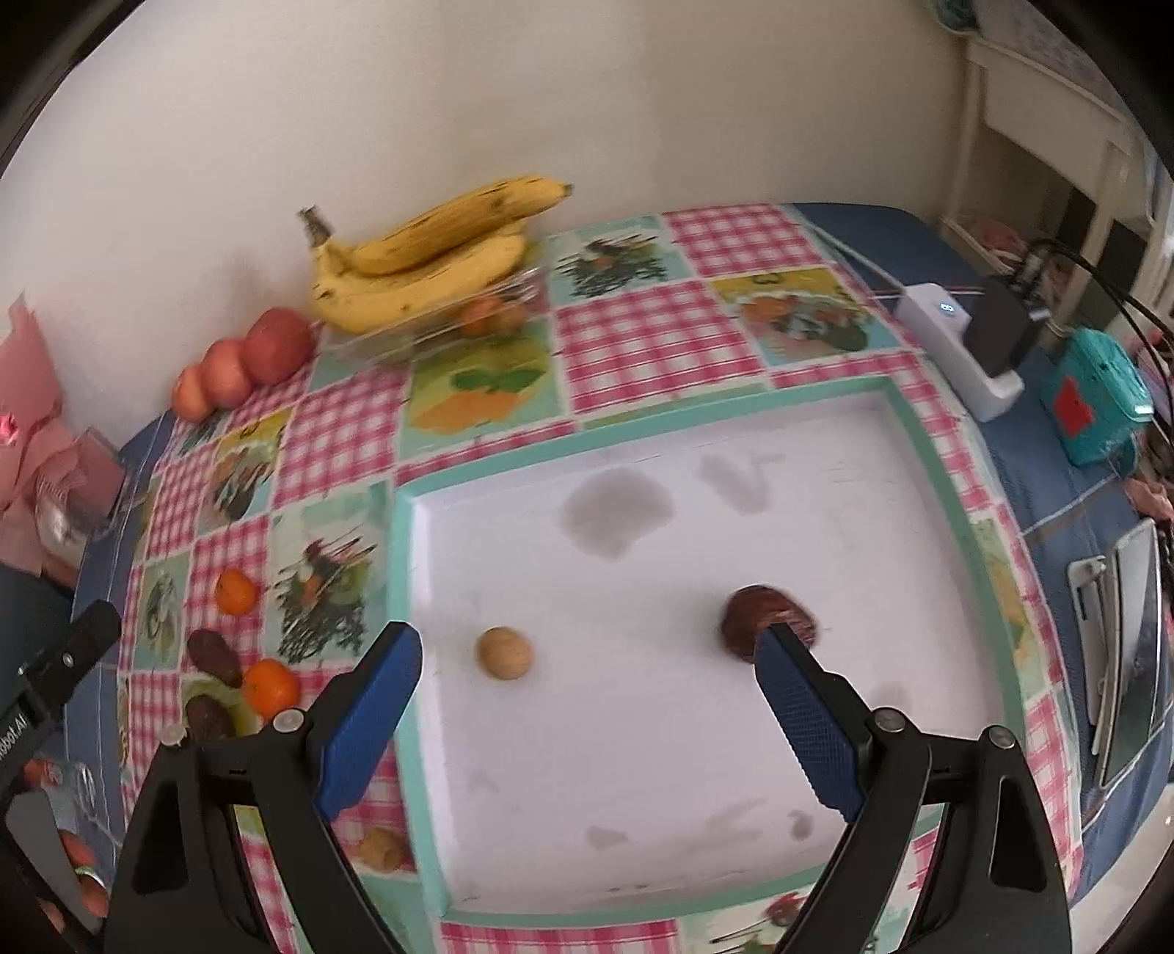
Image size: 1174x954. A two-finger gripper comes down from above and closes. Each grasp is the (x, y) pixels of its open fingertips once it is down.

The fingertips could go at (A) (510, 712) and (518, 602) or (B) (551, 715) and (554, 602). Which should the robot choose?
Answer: A

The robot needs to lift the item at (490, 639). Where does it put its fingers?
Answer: [[496, 699], [527, 612]]

